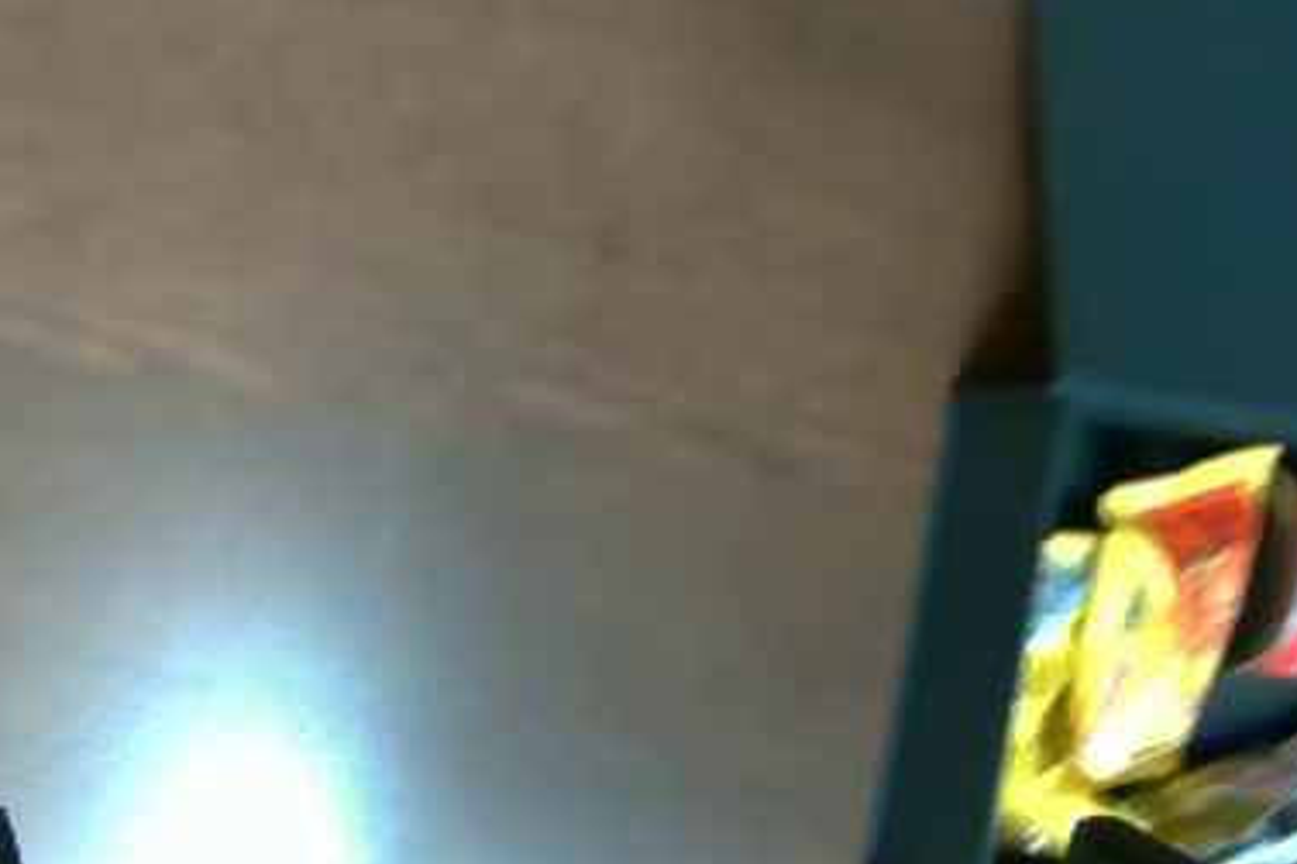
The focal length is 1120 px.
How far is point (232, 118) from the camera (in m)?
0.39
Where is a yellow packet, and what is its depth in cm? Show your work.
Pixel: (1174, 562)
Endpoints: (1118, 782), (1192, 470)
Span in pixels = sqrt((1192 - 1118)**2 + (782 - 470)**2) = 321 px
Physical span ~ 10.9 cm
Depth = focal length * physical span / span in pixels = 1120 * 10.9 / 321 = 38.0 cm
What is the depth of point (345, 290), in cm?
39.7
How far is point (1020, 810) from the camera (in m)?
0.40
